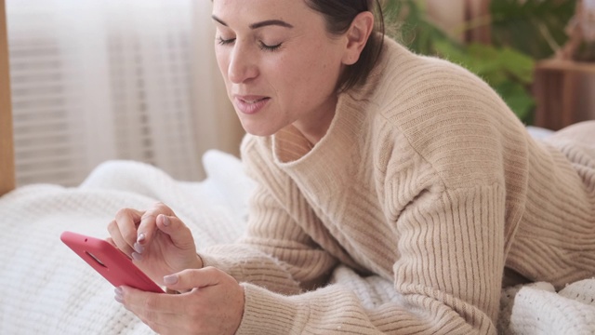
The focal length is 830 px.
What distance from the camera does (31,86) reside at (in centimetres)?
261

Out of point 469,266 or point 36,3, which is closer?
point 469,266

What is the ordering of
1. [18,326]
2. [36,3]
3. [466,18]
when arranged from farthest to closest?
1. [466,18]
2. [36,3]
3. [18,326]

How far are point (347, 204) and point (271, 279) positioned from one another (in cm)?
17

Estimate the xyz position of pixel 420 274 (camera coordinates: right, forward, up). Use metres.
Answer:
(0.16, 1.06, -0.14)

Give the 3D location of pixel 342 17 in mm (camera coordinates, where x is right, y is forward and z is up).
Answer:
(61, 1110, 202)

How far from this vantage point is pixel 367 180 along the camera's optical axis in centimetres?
120

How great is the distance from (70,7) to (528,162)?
183cm

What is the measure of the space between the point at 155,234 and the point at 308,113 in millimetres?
275

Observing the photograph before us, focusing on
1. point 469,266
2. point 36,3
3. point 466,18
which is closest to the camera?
point 469,266

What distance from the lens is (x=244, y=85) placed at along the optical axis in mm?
1098

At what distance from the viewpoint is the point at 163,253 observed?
3.66ft

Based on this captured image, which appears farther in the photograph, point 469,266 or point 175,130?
point 175,130

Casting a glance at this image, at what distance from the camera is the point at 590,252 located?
4.08ft

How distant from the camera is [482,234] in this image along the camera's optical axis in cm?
104

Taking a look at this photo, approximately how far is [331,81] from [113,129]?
1692 mm

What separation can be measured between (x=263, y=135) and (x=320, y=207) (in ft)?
0.52

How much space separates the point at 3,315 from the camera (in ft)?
4.42

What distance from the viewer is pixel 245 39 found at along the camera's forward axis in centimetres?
109

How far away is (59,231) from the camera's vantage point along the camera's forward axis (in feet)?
4.73

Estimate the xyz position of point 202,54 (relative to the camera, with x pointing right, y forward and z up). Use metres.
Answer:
(-0.32, 2.75, 0.38)

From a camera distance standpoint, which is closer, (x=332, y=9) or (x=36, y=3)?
(x=332, y=9)

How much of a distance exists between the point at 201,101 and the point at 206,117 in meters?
0.06
